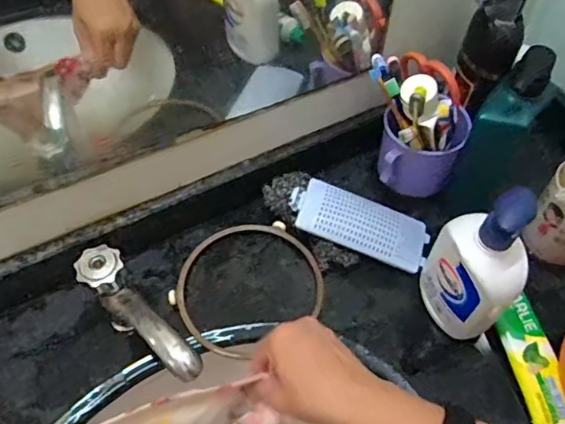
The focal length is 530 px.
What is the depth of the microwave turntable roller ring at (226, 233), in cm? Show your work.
Opposite edges: (185, 326), (309, 250)
Physical size ≈ 15.7 cm
Size in the image = sqrt((309 - 185)^2 + (326 - 250)^2) = 145 px
Depth = focal length * physical size / size in the image = 530 * 15.7 / 145 = 57.4 cm
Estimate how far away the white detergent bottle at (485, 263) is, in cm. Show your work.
Opposite edges: (537, 198), (430, 316)
Physical size ≈ 15.0 cm
Size in the image = sqrt((537 - 430)^2 + (316 - 198)^2) = 159 px
Depth = focal length * physical size / size in the image = 530 * 15.0 / 159 = 50.0 cm
